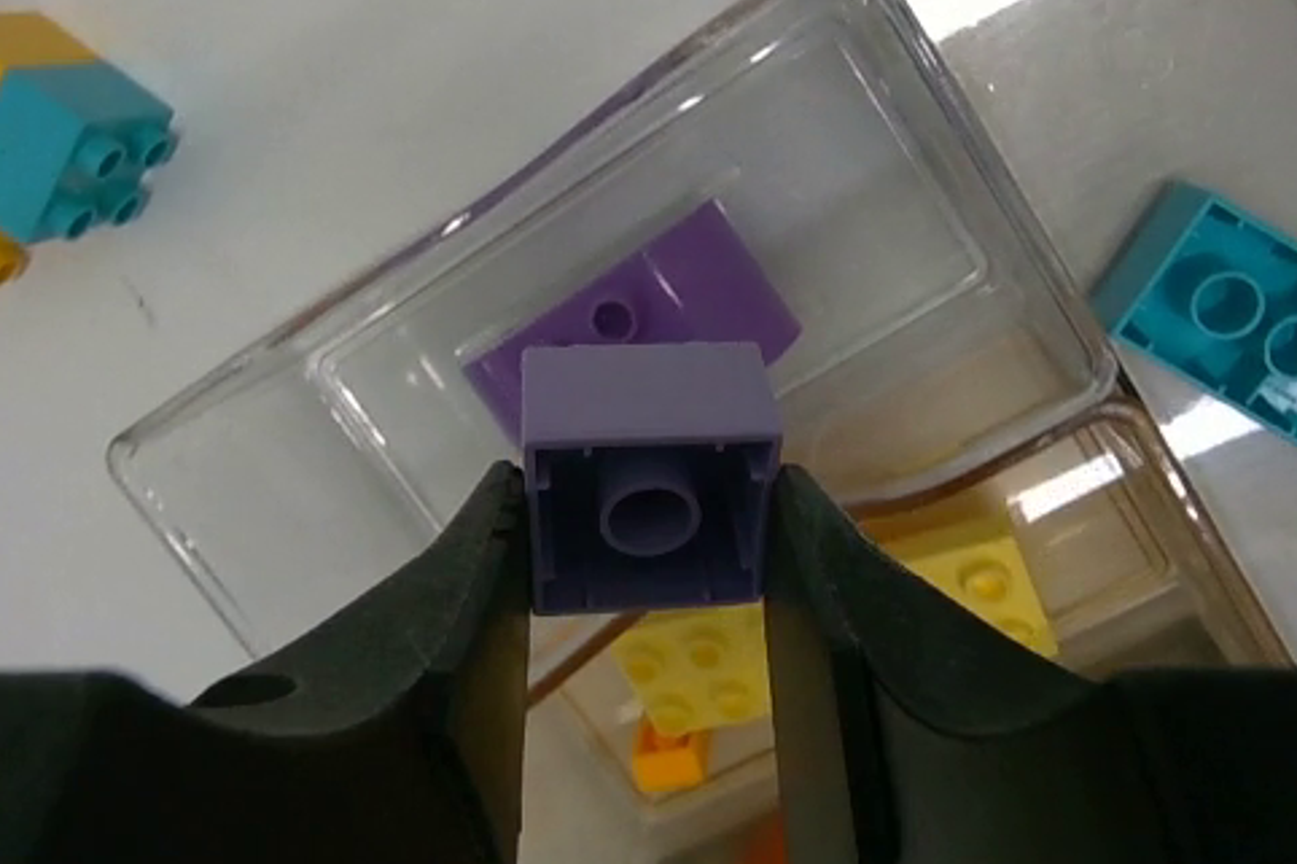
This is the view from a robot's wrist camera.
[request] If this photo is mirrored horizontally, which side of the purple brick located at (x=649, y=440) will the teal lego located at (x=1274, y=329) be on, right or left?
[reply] left
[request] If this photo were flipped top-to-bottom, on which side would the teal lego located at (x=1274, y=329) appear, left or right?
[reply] right
